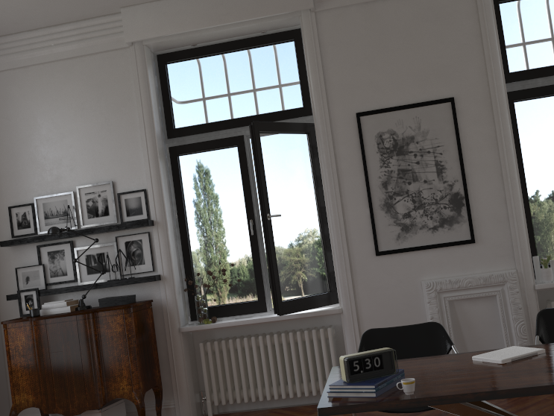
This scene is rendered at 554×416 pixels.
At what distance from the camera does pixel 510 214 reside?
5.83m

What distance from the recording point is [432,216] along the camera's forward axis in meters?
5.94

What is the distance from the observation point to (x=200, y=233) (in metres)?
6.57

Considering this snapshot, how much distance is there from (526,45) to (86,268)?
4667 mm

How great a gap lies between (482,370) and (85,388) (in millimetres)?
3627

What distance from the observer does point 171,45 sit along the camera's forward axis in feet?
21.6

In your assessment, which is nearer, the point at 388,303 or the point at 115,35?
the point at 388,303

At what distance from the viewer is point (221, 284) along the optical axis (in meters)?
6.51

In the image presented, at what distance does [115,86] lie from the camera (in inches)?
255

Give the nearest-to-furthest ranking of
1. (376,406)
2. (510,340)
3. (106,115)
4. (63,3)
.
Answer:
(376,406), (510,340), (63,3), (106,115)

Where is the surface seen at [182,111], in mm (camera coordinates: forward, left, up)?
(6661, 949, 967)

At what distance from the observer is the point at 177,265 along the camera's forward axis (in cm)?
643

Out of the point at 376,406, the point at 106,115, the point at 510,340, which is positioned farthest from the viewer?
the point at 106,115

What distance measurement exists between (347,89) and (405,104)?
540mm

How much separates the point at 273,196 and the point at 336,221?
0.63 m

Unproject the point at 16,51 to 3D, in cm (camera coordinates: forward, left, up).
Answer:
(662, 259, 155)

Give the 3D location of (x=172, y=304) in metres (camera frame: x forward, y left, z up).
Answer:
(6.26, 0.99, -0.92)

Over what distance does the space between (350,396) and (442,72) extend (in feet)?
12.3

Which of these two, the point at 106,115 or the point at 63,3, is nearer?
the point at 63,3

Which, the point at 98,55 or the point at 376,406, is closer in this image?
the point at 376,406

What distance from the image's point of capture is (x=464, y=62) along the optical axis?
19.6 feet

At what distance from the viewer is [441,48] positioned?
6.01m

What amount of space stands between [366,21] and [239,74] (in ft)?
4.38
